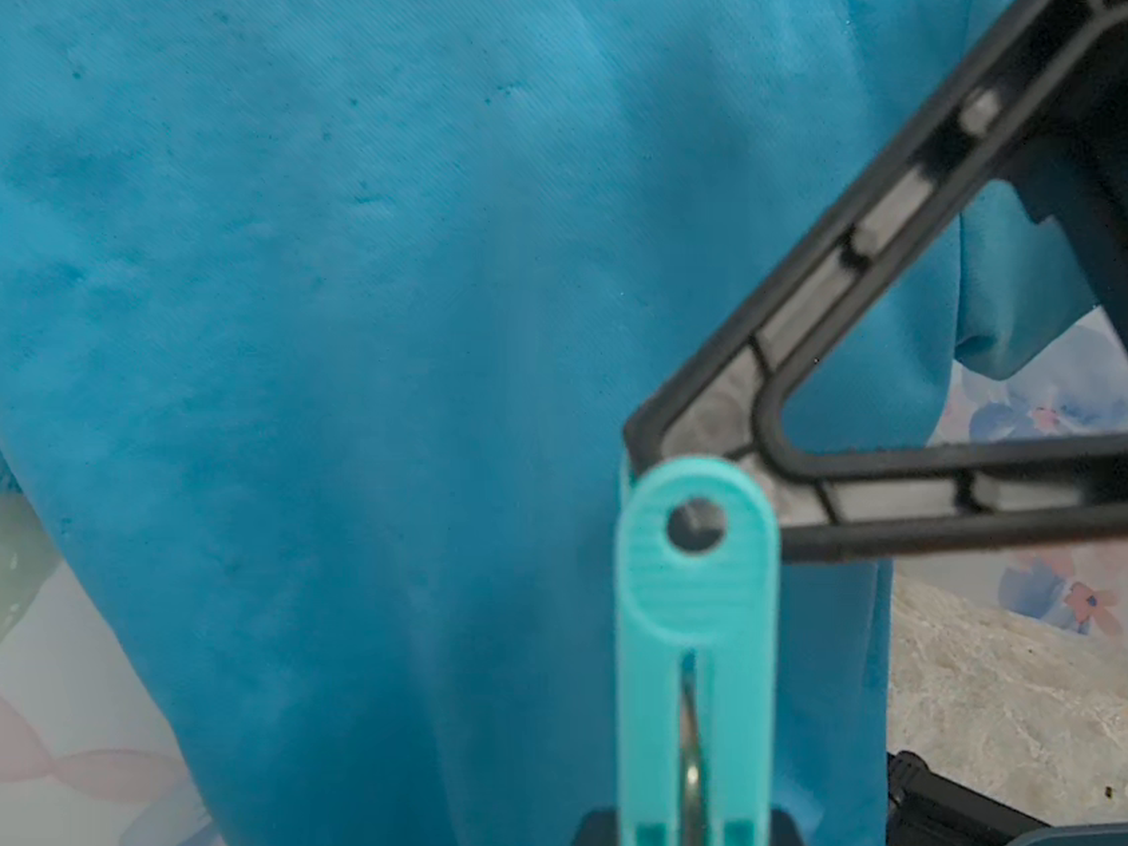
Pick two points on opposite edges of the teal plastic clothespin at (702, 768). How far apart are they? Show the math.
Actual span ≈ 1.3 cm
Edges: (618, 768), (771, 768)
Apparent span = 771 − 618 = 153 px
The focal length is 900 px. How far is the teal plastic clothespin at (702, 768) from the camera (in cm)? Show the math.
Distance = focal length × actual span / apparent span = 900 × 1.3 / 153 = 7.6 cm
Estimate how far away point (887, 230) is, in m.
0.092
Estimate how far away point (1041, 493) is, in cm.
8.6
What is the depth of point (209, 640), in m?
0.357
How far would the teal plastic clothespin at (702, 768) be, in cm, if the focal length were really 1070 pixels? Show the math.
Distance = focal length × actual span / apparent span = 1070 × 1.3 / 153 = 9.1 cm
